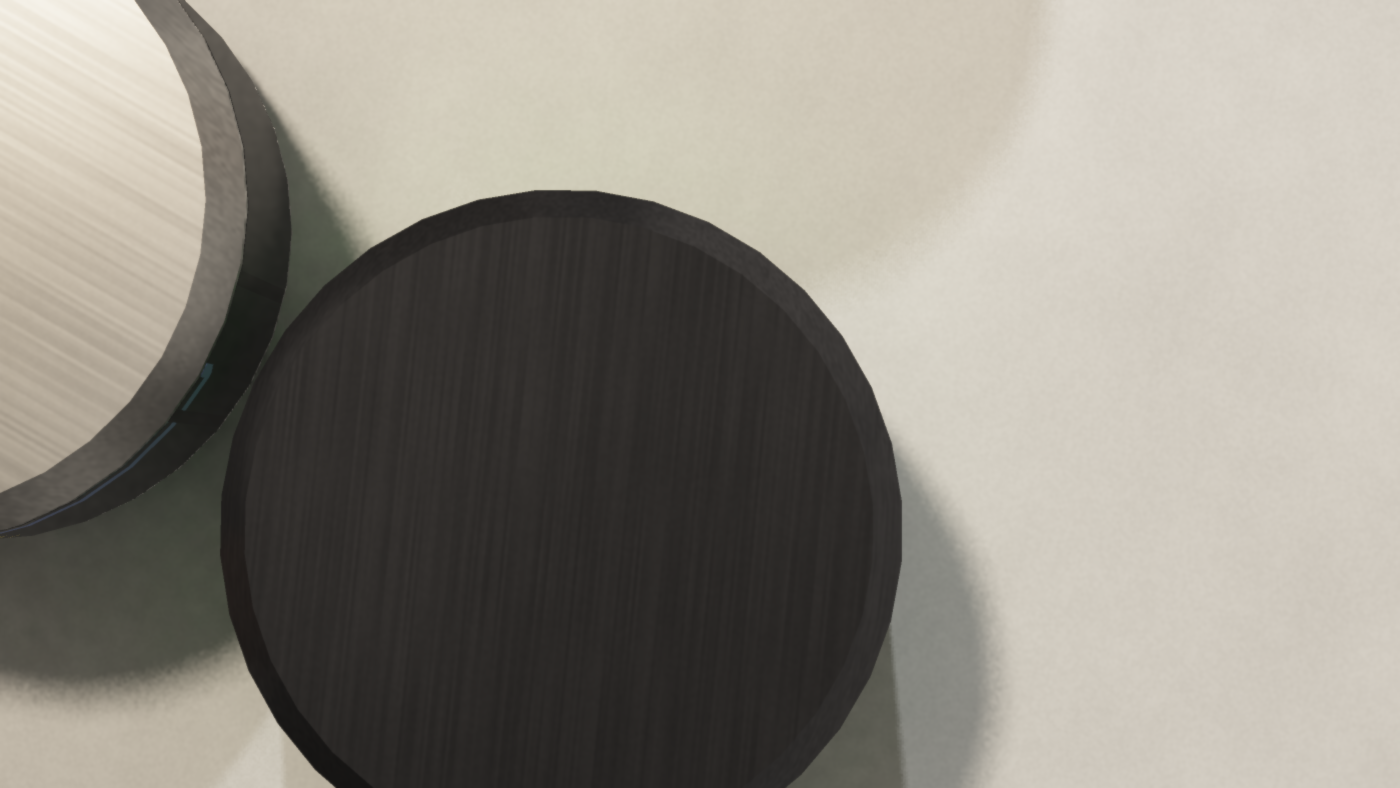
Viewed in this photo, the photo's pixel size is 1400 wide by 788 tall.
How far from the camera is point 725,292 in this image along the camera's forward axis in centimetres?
23.1

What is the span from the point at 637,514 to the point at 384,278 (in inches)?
1.67

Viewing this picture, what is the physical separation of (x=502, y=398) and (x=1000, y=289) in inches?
3.05

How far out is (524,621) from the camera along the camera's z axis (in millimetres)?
229

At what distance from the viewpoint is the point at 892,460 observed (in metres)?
0.23

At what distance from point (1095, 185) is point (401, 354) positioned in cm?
10.3

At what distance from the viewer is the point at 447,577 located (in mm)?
229

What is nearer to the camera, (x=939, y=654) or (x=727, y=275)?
(x=727, y=275)

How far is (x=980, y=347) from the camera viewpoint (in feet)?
0.87

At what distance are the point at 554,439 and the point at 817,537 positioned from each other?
0.113ft

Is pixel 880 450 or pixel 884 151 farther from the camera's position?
pixel 884 151

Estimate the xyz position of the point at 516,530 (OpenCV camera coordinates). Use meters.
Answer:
(-0.022, 0.017, 0.229)

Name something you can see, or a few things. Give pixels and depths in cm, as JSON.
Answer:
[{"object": "can", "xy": [561, 508], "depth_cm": 23.0}]

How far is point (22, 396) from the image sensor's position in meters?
0.23

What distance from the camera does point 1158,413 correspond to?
0.871 ft

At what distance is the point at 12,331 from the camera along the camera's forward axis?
230 millimetres

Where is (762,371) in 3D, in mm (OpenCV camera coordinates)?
(8, -3, 230)

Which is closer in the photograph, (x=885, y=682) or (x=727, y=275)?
(x=727, y=275)
